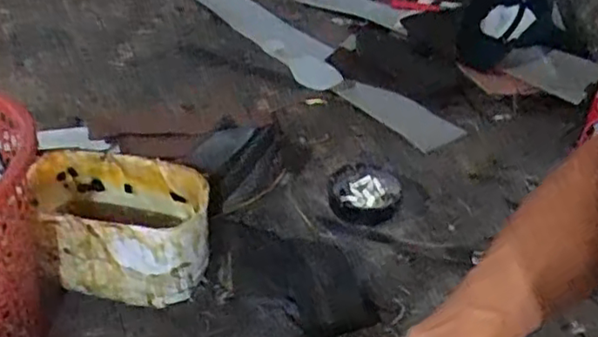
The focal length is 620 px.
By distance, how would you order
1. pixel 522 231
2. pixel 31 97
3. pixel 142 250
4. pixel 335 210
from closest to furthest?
pixel 522 231 → pixel 142 250 → pixel 335 210 → pixel 31 97

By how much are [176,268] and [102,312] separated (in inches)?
4.11

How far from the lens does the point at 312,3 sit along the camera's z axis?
1297 mm

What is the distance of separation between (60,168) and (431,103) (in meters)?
0.60

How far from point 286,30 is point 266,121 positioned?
377 mm

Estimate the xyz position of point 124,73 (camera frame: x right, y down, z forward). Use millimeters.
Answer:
(-299, -162, 1086)

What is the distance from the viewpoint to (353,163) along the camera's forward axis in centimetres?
87.4

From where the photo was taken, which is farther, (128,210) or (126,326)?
(128,210)

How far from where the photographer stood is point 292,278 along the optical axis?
0.71 metres

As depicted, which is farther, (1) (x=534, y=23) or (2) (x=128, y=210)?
(1) (x=534, y=23)

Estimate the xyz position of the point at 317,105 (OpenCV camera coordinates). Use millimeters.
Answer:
(30, -102, 1023)

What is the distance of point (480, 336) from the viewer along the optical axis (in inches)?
15.19

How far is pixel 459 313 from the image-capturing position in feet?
1.31

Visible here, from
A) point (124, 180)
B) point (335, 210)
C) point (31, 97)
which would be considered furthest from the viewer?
point (31, 97)

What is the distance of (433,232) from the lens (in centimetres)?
79.2

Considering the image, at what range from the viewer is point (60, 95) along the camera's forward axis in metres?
1.07

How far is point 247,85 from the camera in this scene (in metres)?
1.05

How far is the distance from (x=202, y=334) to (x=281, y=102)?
0.47 metres

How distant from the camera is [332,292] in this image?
0.71 m

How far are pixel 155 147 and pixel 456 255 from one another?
479mm

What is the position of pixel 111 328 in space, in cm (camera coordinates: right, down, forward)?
(-19.9, 17.1, 66.8)

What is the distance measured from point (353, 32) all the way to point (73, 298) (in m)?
0.77
